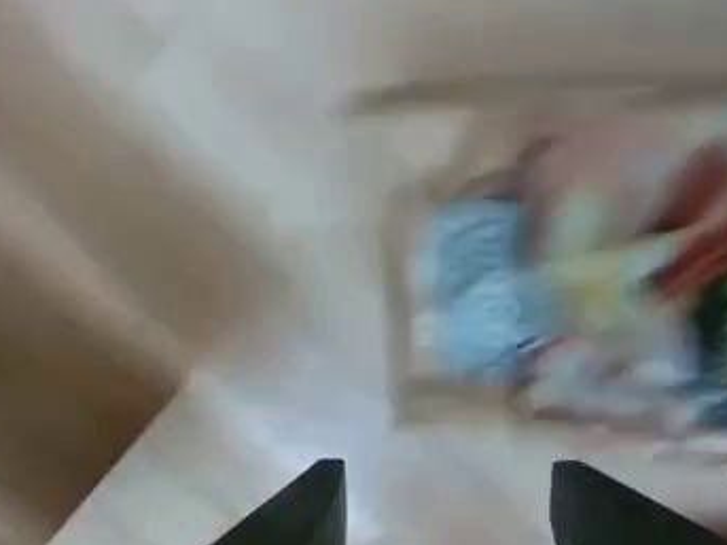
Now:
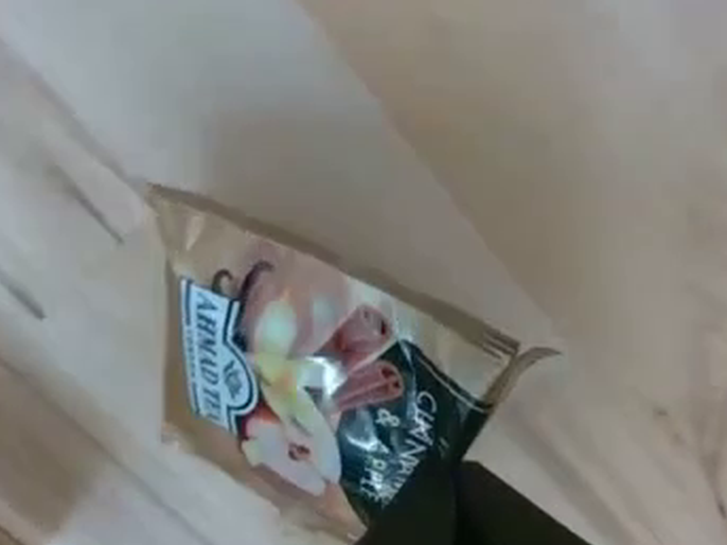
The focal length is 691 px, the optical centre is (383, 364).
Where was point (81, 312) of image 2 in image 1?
[201, 59]
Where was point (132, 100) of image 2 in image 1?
out of view
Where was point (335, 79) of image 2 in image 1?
out of view
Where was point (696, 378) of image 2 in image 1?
out of view
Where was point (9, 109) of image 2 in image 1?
out of view
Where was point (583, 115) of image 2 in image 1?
out of view
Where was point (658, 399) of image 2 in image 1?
out of view
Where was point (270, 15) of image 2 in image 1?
out of view
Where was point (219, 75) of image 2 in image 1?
out of view
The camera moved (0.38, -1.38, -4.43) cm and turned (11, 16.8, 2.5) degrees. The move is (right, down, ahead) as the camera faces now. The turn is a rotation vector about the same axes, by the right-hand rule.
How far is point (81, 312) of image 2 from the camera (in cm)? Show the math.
Match in image 1: (201, 59)
Lens distortion: small
Without the rotation = (201, 59) rotated by (-11, -16.8, -2.5) degrees = (-32, 192)
Shift in y = 192 - 312 = -120 px
Pixels from centre = 192 - 364 = -172 px
Depth = (focal length · move down - pixels from centre · move ahead) / shift = (691 · (-1.38) - (-172) · (-4.43)) / (-120) = (-953.58 - 761.96) / (-120) = -1715.54 / (-120) = 14.3 cm
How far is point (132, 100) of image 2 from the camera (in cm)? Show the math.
Match in image 1: out of view, so can't triangulate
Depth by eye ≈ 12.0 cm
